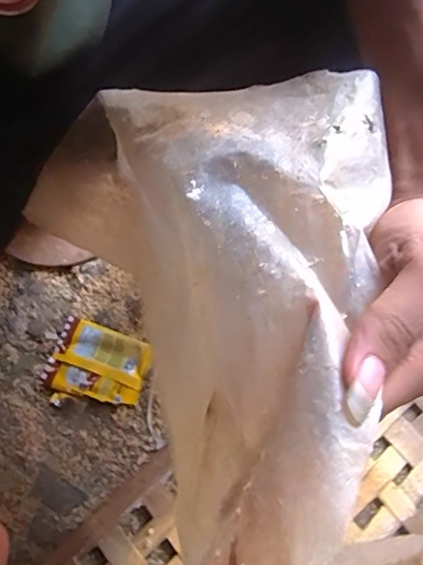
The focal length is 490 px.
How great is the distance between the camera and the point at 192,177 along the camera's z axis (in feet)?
0.808

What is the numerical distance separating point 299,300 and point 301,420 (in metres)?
0.048

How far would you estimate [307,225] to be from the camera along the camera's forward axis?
0.221 m

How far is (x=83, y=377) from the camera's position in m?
0.695

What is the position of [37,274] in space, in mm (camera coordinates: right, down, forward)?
(-267, -12, 758)

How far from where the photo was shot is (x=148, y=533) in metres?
0.621

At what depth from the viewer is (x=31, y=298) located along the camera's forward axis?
0.747m

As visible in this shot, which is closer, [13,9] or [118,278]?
[13,9]

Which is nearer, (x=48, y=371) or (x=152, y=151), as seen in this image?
(x=152, y=151)

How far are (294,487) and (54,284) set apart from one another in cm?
65.0

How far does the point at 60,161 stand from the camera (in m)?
0.394

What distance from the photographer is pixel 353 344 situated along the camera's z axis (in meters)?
0.178

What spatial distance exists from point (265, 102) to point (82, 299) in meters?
0.528

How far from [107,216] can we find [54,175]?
0.214 feet

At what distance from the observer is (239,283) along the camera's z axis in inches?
8.47

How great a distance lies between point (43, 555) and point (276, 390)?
1.922ft

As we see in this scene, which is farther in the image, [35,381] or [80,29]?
[35,381]

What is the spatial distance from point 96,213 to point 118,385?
0.318 m

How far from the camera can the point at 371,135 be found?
24.7 centimetres

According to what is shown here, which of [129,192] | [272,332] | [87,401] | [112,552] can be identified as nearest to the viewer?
[272,332]

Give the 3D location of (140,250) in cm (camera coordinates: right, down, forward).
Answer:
(-6.2, -2.8, 43.1)

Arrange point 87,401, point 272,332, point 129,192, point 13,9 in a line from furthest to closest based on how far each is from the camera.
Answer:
point 87,401, point 129,192, point 13,9, point 272,332

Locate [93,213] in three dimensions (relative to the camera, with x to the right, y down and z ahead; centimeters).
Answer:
(-10.7, -6.2, 44.5)
